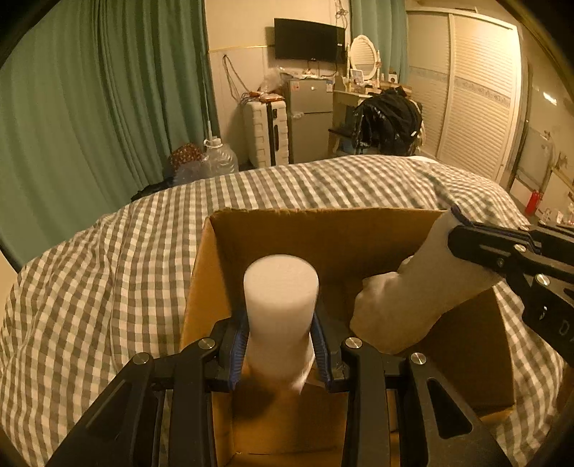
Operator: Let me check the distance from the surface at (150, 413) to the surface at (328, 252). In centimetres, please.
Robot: 17.1
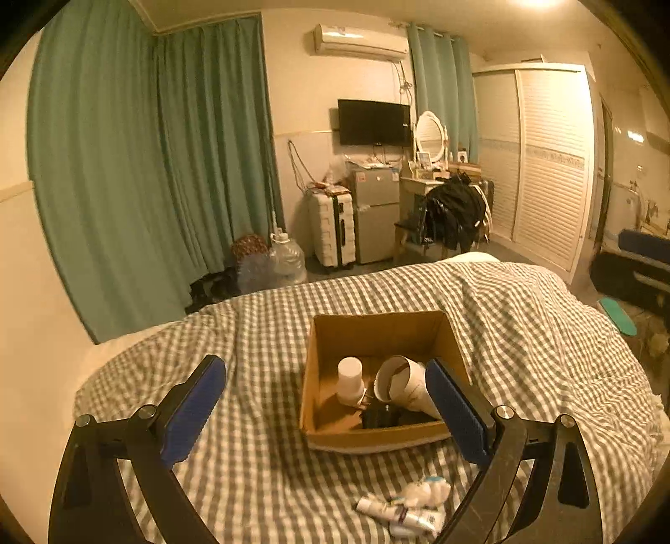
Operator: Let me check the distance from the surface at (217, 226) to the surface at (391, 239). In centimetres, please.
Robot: 154.1
